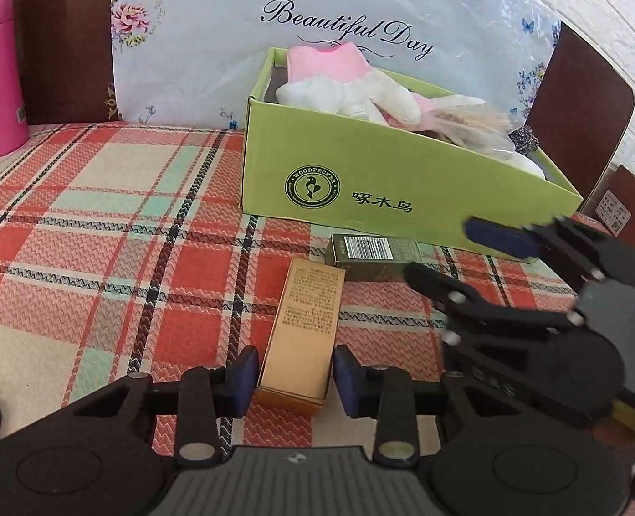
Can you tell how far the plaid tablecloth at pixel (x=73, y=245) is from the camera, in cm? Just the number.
18.0
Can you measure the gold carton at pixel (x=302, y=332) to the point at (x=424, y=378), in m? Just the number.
0.082
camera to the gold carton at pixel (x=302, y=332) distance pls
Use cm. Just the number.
15.0
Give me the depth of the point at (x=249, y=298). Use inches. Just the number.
7.4
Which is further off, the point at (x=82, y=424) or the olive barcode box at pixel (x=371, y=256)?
olive barcode box at pixel (x=371, y=256)
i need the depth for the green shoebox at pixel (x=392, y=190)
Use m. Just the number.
0.220
